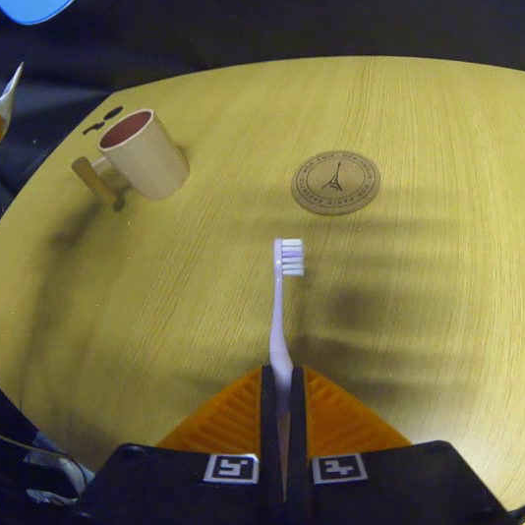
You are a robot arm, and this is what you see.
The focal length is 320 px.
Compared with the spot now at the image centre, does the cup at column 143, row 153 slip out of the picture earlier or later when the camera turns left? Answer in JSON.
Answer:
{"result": "later"}
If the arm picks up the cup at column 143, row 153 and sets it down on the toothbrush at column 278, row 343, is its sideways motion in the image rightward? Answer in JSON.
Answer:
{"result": "yes"}
